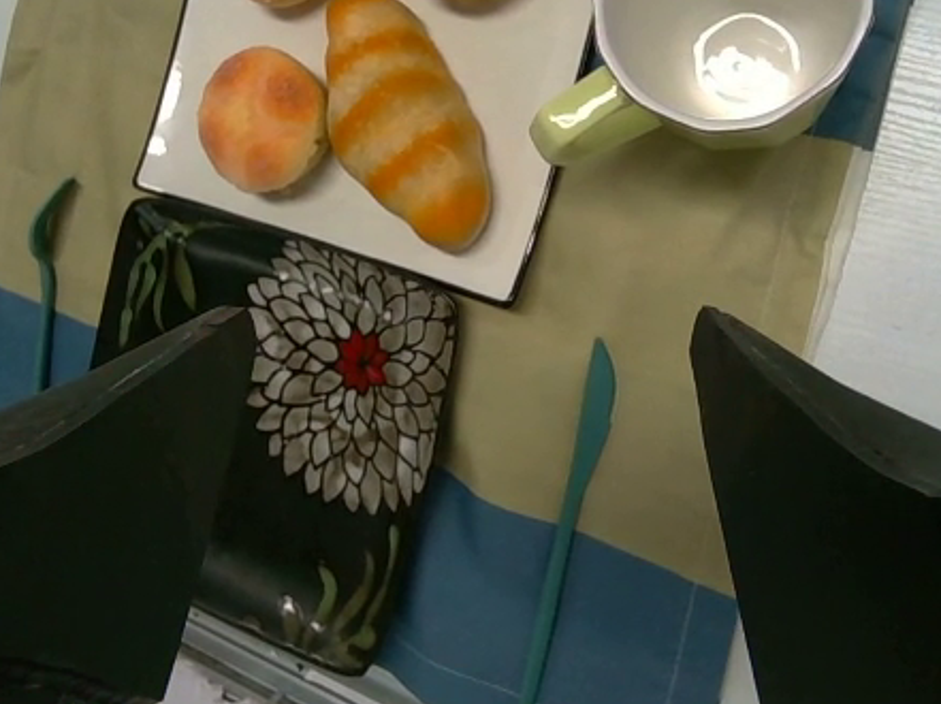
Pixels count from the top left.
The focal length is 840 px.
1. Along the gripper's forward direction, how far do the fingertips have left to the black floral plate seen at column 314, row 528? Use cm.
6.4 centimetres
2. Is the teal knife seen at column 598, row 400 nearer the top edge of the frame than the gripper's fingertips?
no
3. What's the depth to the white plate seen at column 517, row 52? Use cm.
37.1 centimetres
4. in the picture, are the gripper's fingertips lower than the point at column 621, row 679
no
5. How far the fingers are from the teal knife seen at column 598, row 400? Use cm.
22.7 centimetres
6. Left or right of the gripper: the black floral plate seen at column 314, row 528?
left
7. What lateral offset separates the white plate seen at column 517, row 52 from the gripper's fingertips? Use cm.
1.0 centimetres to the right
